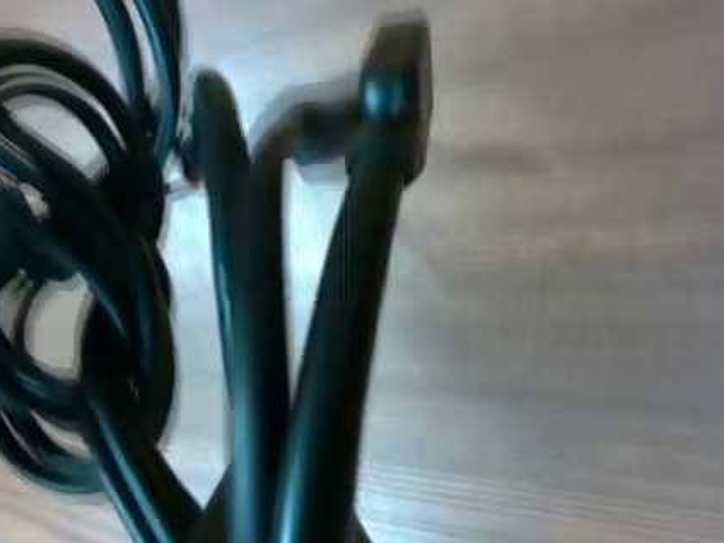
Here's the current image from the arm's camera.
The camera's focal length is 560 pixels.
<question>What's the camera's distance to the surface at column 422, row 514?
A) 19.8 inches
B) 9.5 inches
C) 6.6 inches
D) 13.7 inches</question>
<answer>D</answer>
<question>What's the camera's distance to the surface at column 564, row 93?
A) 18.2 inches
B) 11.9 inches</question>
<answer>B</answer>
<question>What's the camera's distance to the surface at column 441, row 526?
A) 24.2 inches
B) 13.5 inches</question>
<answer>B</answer>
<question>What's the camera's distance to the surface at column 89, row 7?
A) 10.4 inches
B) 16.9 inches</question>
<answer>B</answer>
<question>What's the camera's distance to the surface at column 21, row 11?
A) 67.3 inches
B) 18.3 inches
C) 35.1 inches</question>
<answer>B</answer>
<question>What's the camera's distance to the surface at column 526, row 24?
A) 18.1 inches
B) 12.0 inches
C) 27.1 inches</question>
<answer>B</answer>
